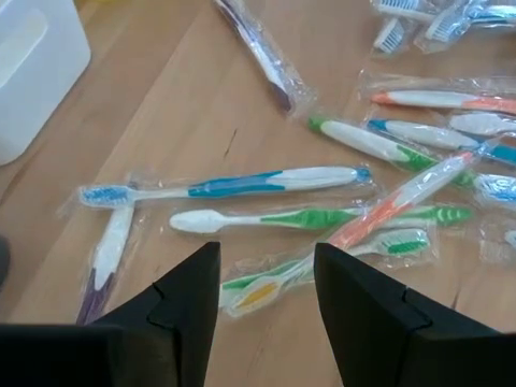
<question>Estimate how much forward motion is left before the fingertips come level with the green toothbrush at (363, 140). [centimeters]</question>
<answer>13.6 centimeters.</answer>
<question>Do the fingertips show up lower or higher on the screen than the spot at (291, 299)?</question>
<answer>Higher.</answer>
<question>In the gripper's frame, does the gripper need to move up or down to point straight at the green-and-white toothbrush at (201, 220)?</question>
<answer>Down.</answer>
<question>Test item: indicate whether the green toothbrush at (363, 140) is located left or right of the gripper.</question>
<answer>Right.</answer>
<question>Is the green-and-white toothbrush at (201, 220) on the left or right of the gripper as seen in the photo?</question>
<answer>Left.</answer>
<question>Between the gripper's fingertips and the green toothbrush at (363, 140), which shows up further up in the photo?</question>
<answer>The green toothbrush at (363, 140).</answer>
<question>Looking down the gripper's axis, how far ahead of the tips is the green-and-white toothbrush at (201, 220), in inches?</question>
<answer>3.7 inches.</answer>
